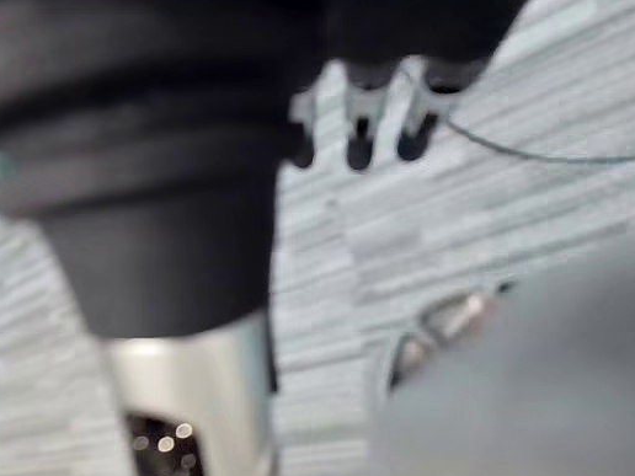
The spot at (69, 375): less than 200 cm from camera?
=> Yep
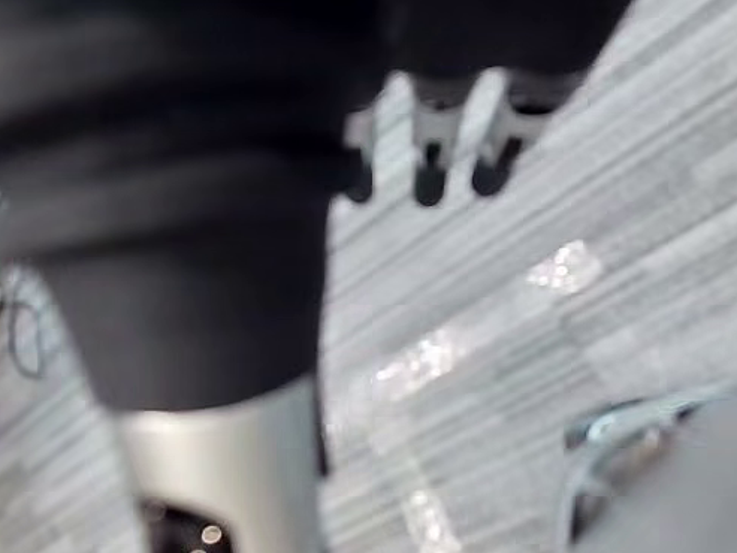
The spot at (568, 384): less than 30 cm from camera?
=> Nope
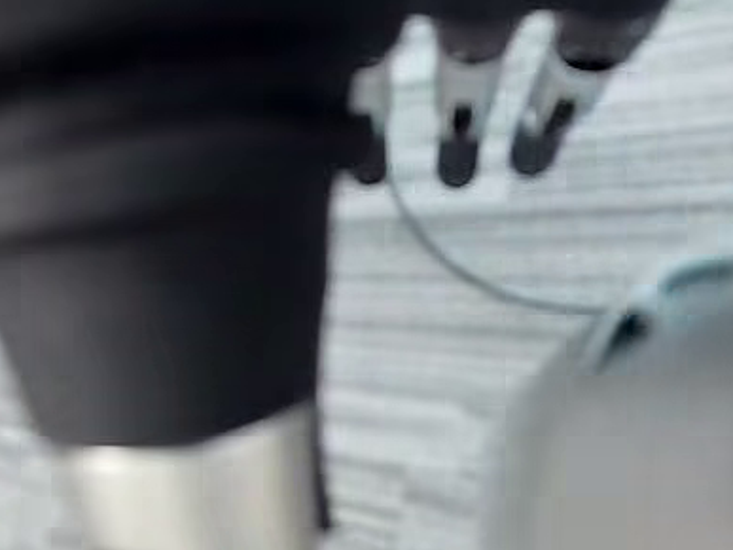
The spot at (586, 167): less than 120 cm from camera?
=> Yep
